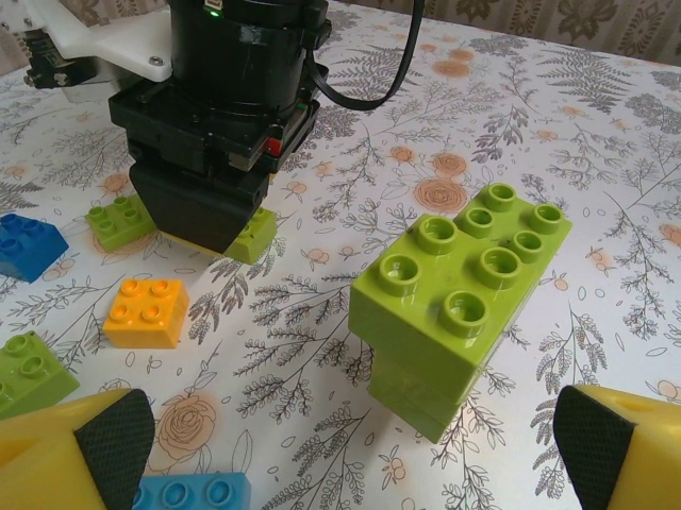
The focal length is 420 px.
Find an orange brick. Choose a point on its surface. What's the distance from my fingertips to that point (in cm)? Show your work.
Where the fingertips would meet: at (352, 407), depth ≈ 9.4 cm
Orange brick: at (146, 311), depth ≈ 20.6 cm
Forward = object depth − fingertip depth = 20.6 − 9.4 = 11.2 cm
Right of the fingertips ≈ -10.1 cm
Down from the fingertips ≈ -0.6 cm
Total distance = √(forward² + right² + down²) = √(11.2² + (-10.1)² + (-0.6)²) = 15.1 cm
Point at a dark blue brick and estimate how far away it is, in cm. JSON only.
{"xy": [27, 244], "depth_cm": 23.8}
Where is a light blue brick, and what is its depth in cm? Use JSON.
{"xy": [190, 492], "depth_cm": 15.4}
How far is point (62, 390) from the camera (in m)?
0.193
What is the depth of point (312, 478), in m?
0.177
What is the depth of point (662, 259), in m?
0.268
